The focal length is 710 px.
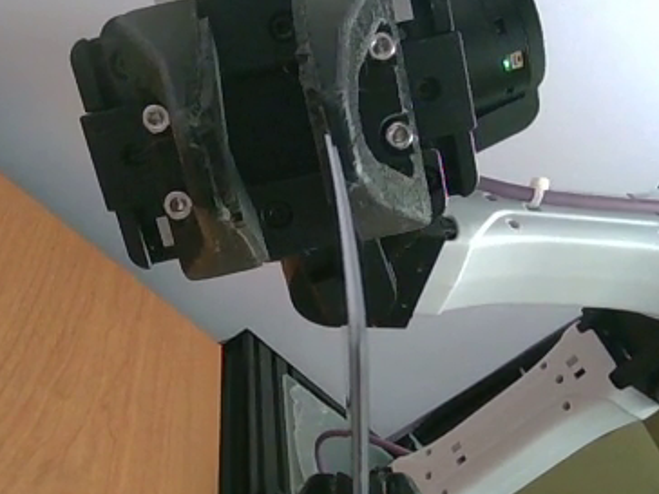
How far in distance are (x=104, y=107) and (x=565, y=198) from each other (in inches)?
9.72

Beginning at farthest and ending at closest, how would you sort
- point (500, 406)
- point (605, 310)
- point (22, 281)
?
point (22, 281), point (500, 406), point (605, 310)

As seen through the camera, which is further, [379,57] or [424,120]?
[424,120]

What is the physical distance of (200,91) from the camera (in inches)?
5.06

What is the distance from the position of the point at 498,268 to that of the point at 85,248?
454 mm

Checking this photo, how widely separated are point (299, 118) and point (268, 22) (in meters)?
0.025

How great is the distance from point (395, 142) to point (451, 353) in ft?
2.450

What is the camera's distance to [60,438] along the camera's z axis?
1.634 ft

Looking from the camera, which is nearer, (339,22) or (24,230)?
(339,22)

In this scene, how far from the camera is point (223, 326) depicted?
0.816 metres

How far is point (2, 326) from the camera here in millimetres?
518

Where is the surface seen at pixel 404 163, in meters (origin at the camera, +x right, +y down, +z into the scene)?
(0.018, -0.020, 0.169)

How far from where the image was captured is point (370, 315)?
0.983 feet

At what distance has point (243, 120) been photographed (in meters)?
0.180

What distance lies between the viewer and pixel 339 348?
0.863 meters

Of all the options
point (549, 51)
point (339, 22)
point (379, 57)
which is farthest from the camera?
point (549, 51)

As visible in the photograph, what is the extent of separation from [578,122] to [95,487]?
1.863 ft

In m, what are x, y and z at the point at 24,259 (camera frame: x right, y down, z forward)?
(-0.250, 0.011, 0.585)

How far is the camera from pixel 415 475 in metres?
0.524

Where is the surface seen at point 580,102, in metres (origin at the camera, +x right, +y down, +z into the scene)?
(0.256, -0.147, 0.717)

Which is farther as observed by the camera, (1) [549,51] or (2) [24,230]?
(1) [549,51]

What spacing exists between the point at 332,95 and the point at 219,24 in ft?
0.236

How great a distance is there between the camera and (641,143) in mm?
753
